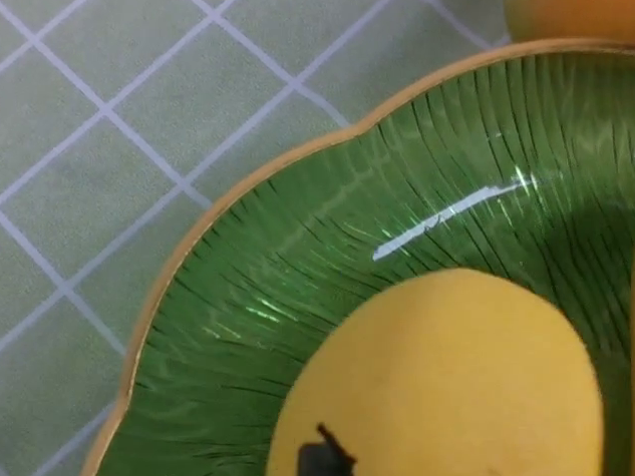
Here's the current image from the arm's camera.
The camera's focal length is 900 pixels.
Prompt: How far from the camera would you say the spot at [135, 169] is?
Response: The depth is 271 millimetres.

Prompt: What's the length of the vector from the spot at [135, 169] to the spot at [202, 11]?
Response: The distance is about 60 millimetres.

Prompt: Could you estimate how far the spot at [70, 68] is from the camera?
Response: Estimated at 289 millimetres.

Prompt: what is distance of the spot at [130, 293] to the camera
Response: About 254 millimetres from the camera.

Prompt: From this vantage point, how far off is the spot at [202, 11]?
Response: The spot at [202, 11] sits about 294 millimetres away.

Prompt: Report the depth value at the spot at [226, 138].
Response: About 271 millimetres from the camera.

Prompt: From where this photo was taken, how far away is the spot at [82, 433]?
Response: Somewhere near 238 millimetres.

Prompt: What's the range from the camera to the spot at [570, 87]?
Response: I'd estimate 225 millimetres.

